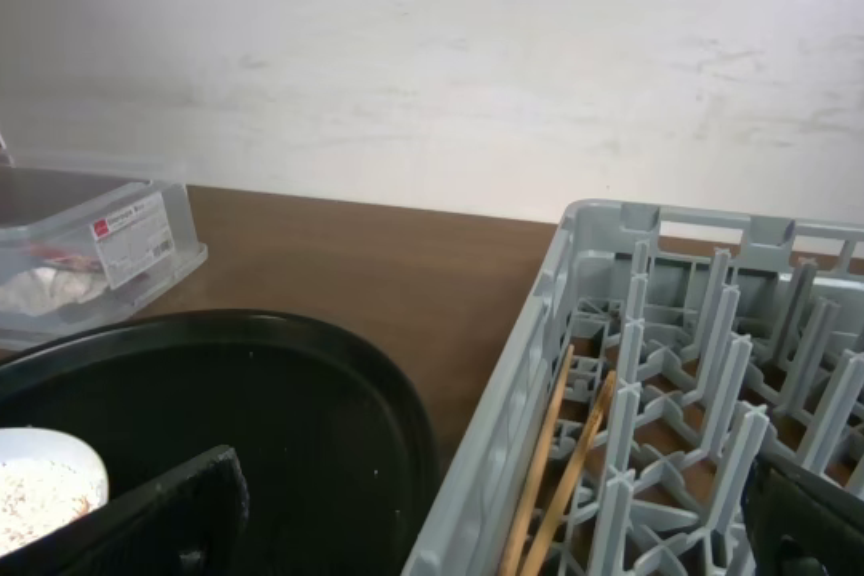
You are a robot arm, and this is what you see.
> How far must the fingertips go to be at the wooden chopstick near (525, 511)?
Approx. 180 mm
